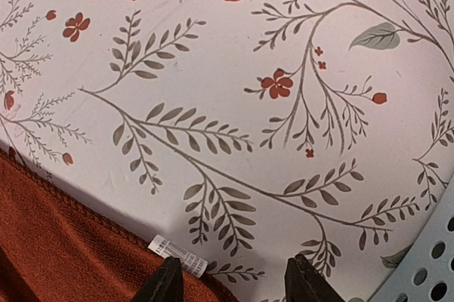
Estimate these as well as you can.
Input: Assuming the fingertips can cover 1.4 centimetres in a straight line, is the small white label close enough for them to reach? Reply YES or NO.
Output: NO.
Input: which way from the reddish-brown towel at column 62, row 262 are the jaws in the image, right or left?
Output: Right.
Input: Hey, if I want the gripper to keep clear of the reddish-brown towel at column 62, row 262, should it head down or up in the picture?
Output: Up.
